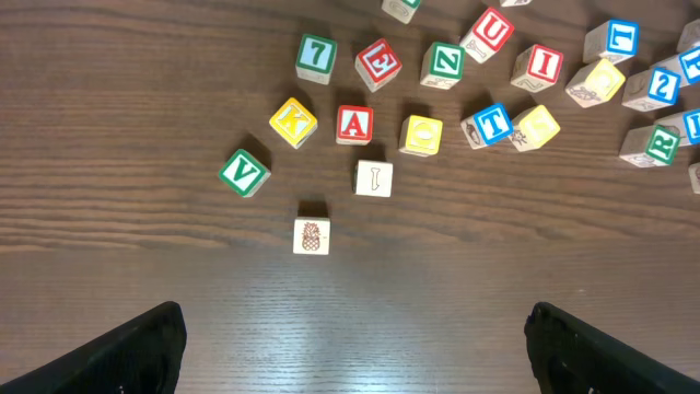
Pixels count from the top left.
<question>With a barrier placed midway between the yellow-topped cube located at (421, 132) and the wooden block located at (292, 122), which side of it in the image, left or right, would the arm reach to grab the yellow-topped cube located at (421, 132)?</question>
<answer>right</answer>
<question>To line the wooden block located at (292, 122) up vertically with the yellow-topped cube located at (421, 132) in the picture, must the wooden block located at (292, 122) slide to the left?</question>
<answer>no</answer>
